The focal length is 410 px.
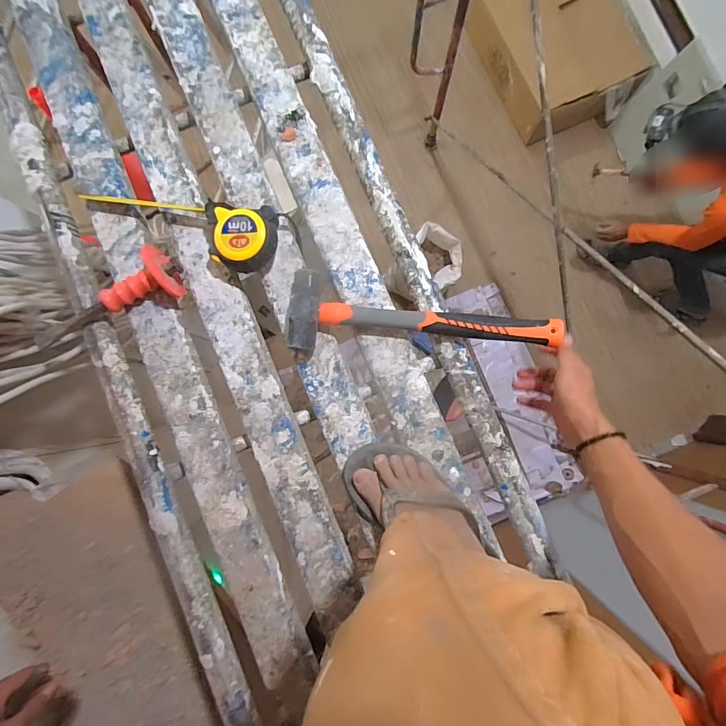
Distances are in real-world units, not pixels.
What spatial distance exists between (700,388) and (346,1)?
270.8cm

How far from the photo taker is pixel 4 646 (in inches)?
25.25

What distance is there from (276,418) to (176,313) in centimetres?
21.3

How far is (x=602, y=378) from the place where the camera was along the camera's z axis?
229.3 cm

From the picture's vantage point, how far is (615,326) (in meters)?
2.237

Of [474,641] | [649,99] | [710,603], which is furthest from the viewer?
[649,99]

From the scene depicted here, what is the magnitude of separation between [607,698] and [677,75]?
9.195 feet

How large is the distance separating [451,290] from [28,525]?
202.6 cm

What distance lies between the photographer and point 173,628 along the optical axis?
701mm

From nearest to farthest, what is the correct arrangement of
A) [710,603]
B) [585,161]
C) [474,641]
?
[474,641] < [710,603] < [585,161]

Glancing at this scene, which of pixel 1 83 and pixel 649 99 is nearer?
pixel 1 83

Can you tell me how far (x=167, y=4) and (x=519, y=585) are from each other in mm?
875

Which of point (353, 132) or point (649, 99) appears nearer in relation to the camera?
point (353, 132)

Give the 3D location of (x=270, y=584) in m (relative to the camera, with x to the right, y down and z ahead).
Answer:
(-0.125, 0.300, 0.560)

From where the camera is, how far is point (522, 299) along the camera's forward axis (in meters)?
2.267

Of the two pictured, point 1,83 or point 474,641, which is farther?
point 1,83

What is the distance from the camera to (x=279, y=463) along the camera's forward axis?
0.567 m

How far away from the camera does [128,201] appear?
0.616 metres

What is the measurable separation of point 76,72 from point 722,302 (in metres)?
2.824

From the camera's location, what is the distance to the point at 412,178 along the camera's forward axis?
7.637 feet

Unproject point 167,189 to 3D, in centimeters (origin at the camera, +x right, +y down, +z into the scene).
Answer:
(-28.9, -25.6, 61.2)

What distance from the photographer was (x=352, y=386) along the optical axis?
57.7 cm

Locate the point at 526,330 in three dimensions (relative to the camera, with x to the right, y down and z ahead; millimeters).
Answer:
(216, -43, 547)
